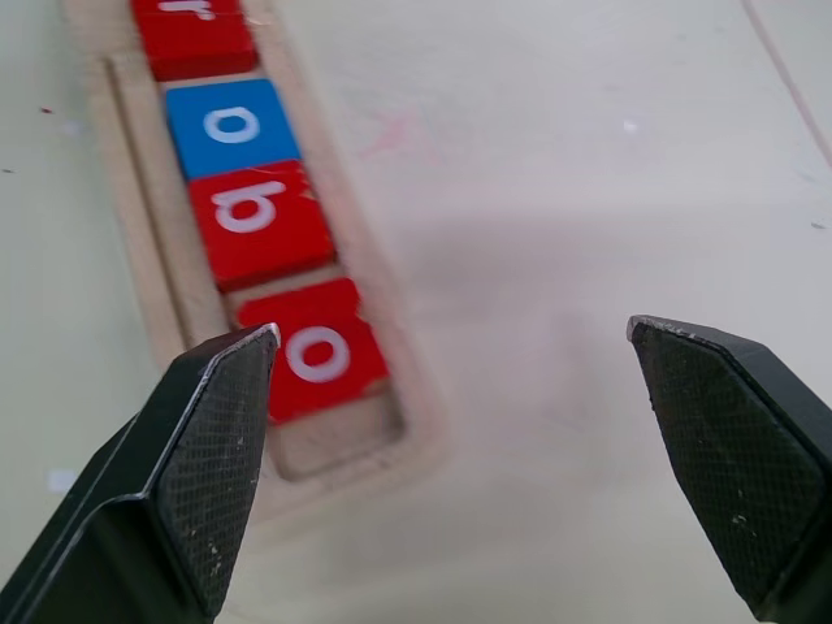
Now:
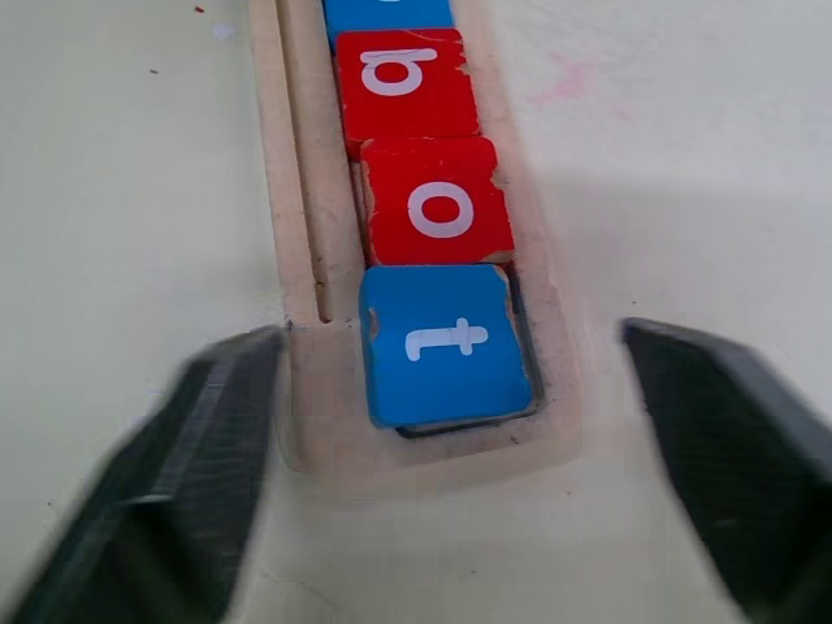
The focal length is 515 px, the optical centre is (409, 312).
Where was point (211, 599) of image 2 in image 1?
on the gripper
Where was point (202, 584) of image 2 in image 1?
on the gripper
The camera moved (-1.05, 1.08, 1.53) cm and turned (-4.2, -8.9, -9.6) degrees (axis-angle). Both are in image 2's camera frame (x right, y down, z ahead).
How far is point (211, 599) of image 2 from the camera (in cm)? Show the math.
In image 1: it moves with the camera, so can't triangulate
Depth ≈ 6.6 cm
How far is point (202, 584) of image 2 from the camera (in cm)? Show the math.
In image 1: it moves with the camera, so can't triangulate
Depth ≈ 6.4 cm
